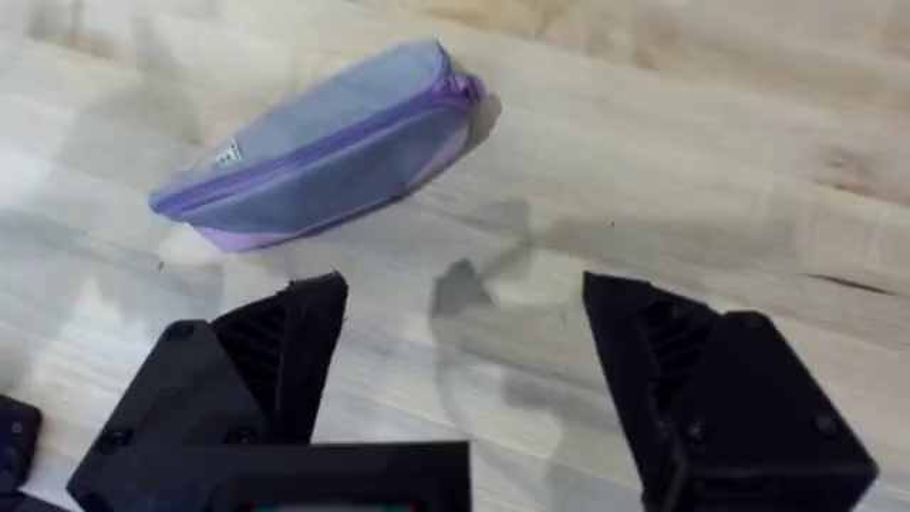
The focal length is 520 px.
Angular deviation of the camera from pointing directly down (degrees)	9°
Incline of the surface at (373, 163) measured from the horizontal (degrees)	70°
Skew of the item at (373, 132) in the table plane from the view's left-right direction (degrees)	30°
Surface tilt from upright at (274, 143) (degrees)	64°
